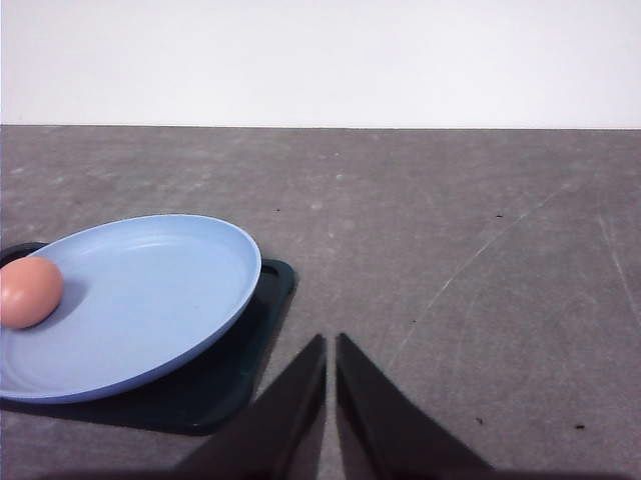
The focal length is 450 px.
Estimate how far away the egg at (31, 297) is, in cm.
32.4
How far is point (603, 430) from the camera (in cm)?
24.3
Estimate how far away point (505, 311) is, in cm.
32.9
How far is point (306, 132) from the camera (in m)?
0.70
